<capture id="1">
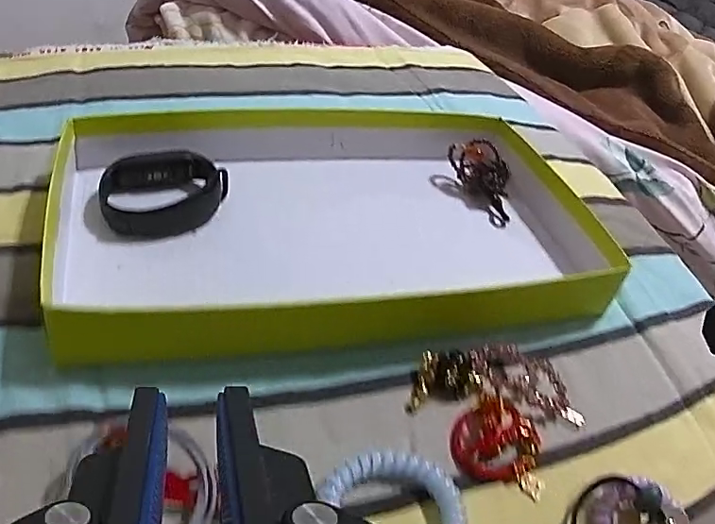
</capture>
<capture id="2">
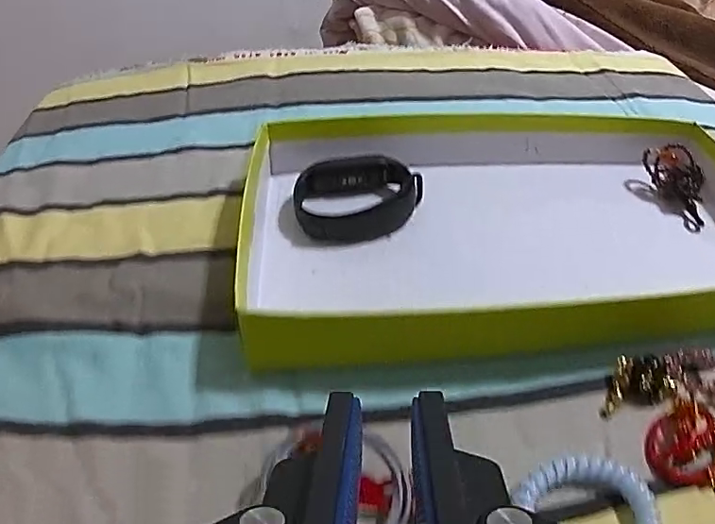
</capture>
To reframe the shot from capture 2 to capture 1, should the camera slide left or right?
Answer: right
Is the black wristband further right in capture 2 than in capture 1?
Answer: yes
